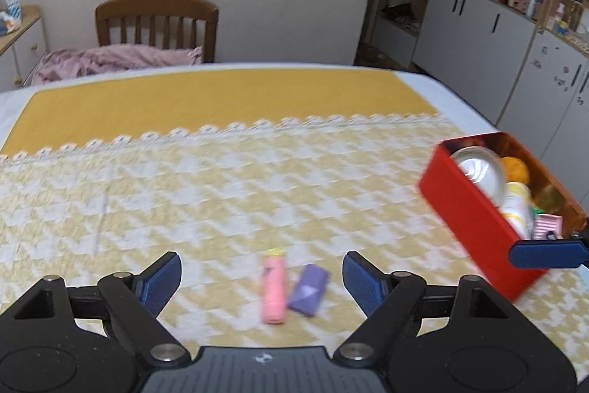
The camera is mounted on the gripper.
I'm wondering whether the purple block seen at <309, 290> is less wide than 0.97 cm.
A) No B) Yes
A
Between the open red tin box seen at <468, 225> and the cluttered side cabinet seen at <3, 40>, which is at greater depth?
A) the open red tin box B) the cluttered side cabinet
B
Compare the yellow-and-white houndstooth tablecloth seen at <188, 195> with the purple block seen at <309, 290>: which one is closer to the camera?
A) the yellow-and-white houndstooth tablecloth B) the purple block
B
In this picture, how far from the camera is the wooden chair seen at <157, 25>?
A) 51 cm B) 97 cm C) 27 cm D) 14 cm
B
